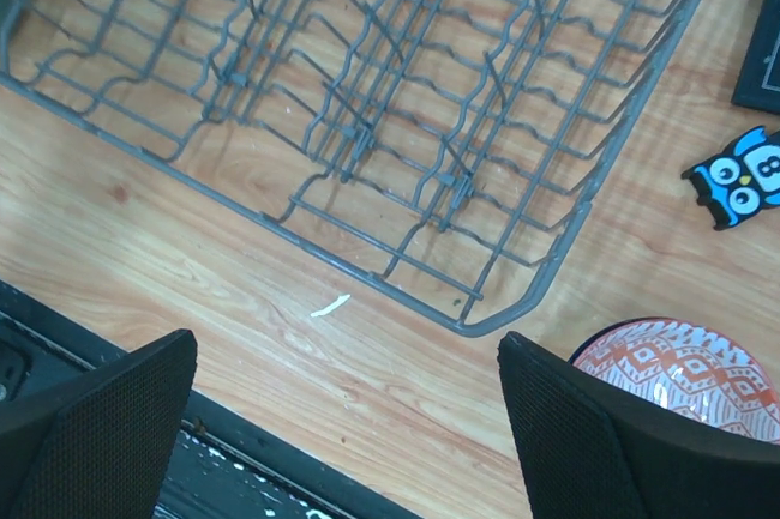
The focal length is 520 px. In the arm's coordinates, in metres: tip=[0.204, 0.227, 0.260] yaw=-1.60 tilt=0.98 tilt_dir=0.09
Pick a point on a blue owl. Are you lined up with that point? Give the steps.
Blue owl: at (747, 180)
Going straight down, the gripper lands at: (419, 332)
Offset right in the picture ~ 0.219 m
Offset up in the picture ~ 0.100 m
Picture right, in the arm's axes = (cos(yaw), sin(yaw)) = (cos(-1.60), sin(-1.60)) = (-0.029, -1.000)
Picture up, in the arm's axes = (-sin(yaw), cos(yaw)) = (1.000, -0.029)
Move = offset right * picture right + offset up * picture up = 0.219 * (-0.029, -1.000) + 0.100 * (1.000, -0.029) = (0.094, -0.222) m
Goal = tip + move = (0.204, 0.227) + (0.094, -0.222) = (0.298, 0.005) m
Distance to move = sqrt(0.094**2 + (-0.222)**2) = 0.241 m
Lined up (within 0.02 m)? 0.241 >= 0.02, so no
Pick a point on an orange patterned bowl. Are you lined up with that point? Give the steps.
Orange patterned bowl: at (665, 360)
Going straight down, the gripper lands at: (419, 332)
Offset right in the picture ~ 0.160 m
Offset up in the picture ~ -0.017 m
Picture right, in the arm's axes = (cos(yaw), sin(yaw)) = (cos(-1.60), sin(-1.60)) = (-0.029, -1.000)
Picture up, in the arm's axes = (-sin(yaw), cos(yaw)) = (1.000, -0.029)
Move = offset right * picture right + offset up * picture up = 0.160 * (-0.029, -1.000) + (-0.017) * (1.000, -0.029) = (-0.022, -0.160) m
Goal = tip + move = (0.204, 0.227) + (-0.022, -0.160) = (0.182, 0.067) m
Distance to move = sqrt((-0.022)**2 + (-0.160)**2) = 0.162 m
Lined up (within 0.02 m)? 0.162 >= 0.02, so no
